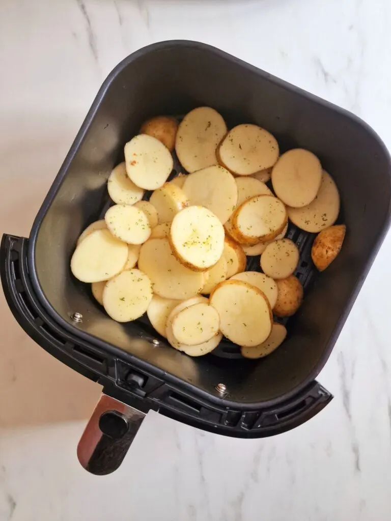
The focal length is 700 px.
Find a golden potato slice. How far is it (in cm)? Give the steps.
Position in the image: (197, 238)
Edge pixels: (190, 206), (203, 270)
Size in the image = √((203 − 190)² + (270 − 206)²) = 65 px
True size ≈ 5.1 cm
Distance from the camera = focal length × true size / size in the image = 700 × 5.1 / 65 = 54.9 cm
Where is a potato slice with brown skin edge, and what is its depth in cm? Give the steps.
Position in the image: (327, 245)
Edge pixels: (316, 266), (340, 224)
Size in the image = √((340 − 316)² + (266 − 224)²) = 48 px
True size ≈ 3.7 cm
Distance from the camera = focal length × true size / size in the image = 700 × 3.7 / 48 = 54.0 cm
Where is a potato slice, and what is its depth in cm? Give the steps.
Position in the image: (242, 312)
Edge pixels: (222, 282), (261, 342)
Size in the image = √((261 − 222)² + (342 − 282)²) = 72 px
True size ≈ 5.5 cm
Distance from the camera = focal length × true size / size in the image = 700 × 5.5 / 72 = 53.5 cm
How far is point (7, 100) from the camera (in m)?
0.571
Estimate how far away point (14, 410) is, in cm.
57.3
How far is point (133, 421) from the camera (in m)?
0.458
